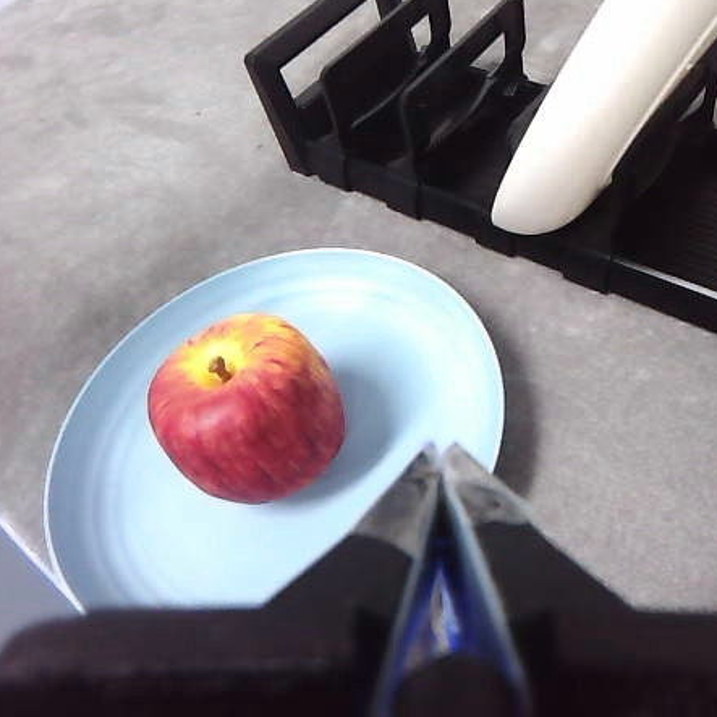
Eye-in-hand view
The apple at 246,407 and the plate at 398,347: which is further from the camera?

the plate

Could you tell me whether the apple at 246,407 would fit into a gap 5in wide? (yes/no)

yes

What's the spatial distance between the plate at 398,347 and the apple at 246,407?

4.0in

